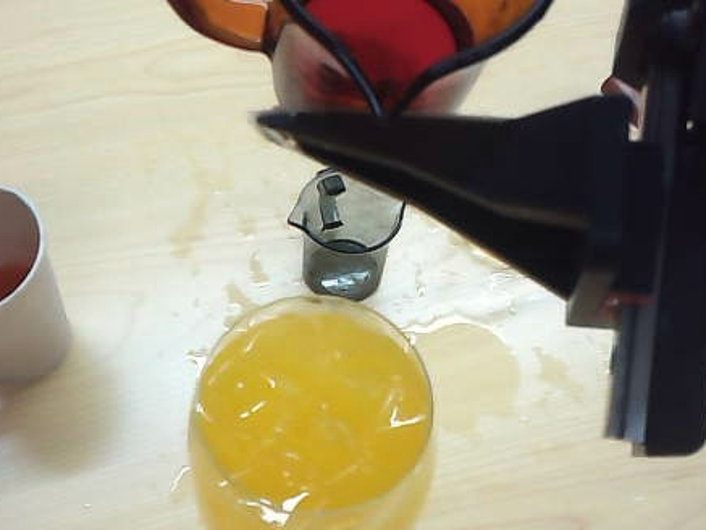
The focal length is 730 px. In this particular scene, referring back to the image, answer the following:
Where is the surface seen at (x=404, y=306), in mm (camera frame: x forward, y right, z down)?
(446, 31, 25)

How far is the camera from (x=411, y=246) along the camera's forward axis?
0.470m

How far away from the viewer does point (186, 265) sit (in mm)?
449

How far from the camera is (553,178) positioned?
132 millimetres

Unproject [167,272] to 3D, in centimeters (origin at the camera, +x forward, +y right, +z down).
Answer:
(44.6, -11.4, 0.4)

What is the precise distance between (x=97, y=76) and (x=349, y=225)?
0.744 feet

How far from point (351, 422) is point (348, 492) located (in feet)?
0.060

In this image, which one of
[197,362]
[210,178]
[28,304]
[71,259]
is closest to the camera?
[28,304]

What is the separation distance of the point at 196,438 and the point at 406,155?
98 millimetres

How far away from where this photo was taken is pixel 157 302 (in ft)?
1.419

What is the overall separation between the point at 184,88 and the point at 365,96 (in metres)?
0.422

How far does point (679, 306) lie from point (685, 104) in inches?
1.56

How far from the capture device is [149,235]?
0.459 meters

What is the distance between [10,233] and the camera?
0.374 meters

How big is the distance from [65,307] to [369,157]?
1.067 ft

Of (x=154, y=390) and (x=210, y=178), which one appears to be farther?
(x=210, y=178)

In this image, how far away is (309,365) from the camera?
202mm

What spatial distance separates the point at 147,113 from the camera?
20.33 inches

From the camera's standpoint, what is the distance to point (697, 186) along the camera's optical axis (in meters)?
0.140

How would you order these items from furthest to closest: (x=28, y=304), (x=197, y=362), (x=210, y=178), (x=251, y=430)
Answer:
1. (x=210, y=178)
2. (x=197, y=362)
3. (x=28, y=304)
4. (x=251, y=430)

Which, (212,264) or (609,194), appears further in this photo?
(212,264)

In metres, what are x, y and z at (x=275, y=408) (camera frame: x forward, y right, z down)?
(0.195, -0.021, 0.039)
